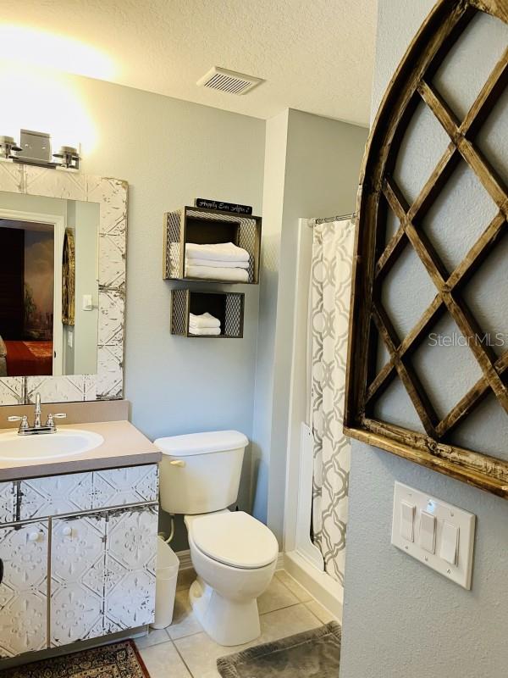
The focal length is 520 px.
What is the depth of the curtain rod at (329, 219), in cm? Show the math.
Edges: (308, 224), (355, 216)
Actual span ≈ 24.2 cm
Span in pixels = √((355 - 308)² + (224 - 216)²) = 48 px
Distance = focal length · actual span / span in pixels = 520 · 24.2 / 48 = 262.2 cm
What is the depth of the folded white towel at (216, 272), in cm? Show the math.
Edges: (184, 272), (248, 275)
Actual span ≈ 30.6 cm
Span in pixels = √((248 - 184)² + (275 - 272)²) = 64 px
Distance = focal length · actual span / span in pixels = 520 · 30.6 / 64 = 248.6 cm
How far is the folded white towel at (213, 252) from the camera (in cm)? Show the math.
Edges: (185, 249), (248, 252)
Actual span ≈ 30.5 cm
Span in pixels = √((248 - 185)² + (252 - 249)²) = 63 px
Distance = focal length · actual span / span in pixels = 520 · 30.5 / 63 = 251.7 cm
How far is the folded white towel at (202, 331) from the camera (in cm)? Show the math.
Edges: (188, 331), (221, 332)
Actual span ≈ 15.7 cm
Span in pixels = √((221 - 188)² + (332 - 331)²) = 33 px
Distance = focal length · actual span / span in pixels = 520 · 15.7 / 33 = 247.4 cm
